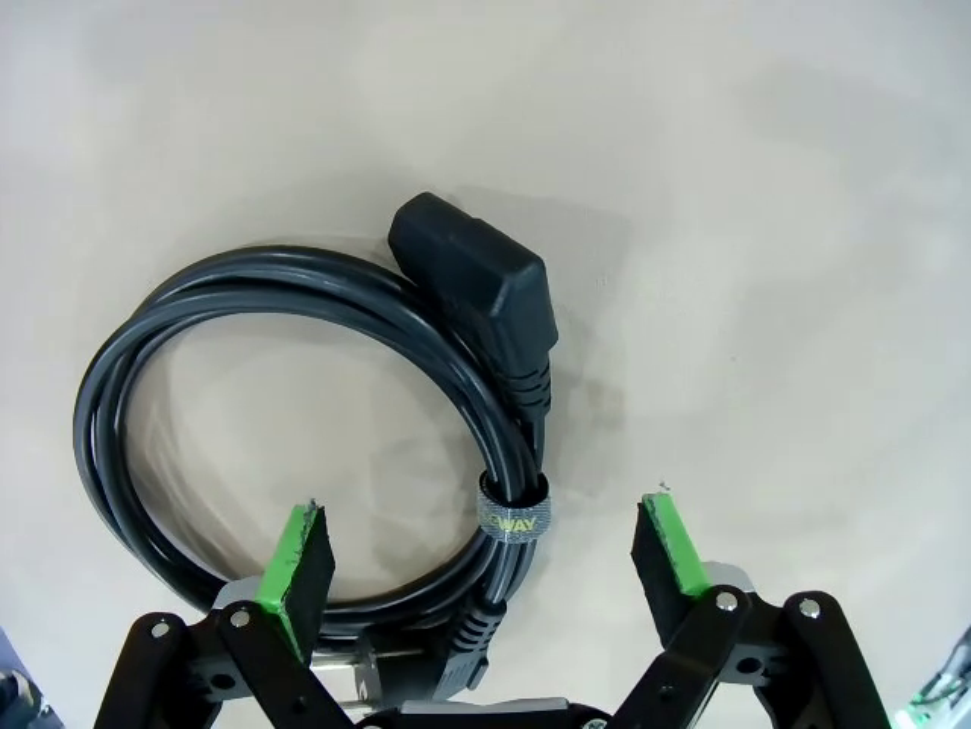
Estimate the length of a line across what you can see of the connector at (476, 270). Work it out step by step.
Real size ≈ 4.7 cm
Edge pixels: (416, 196), (549, 361)
Apparent size = √((549 − 416)² + (361 − 196)²) = 212 px
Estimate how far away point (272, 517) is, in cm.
16.3
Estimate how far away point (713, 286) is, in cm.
13.9
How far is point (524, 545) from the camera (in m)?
0.148
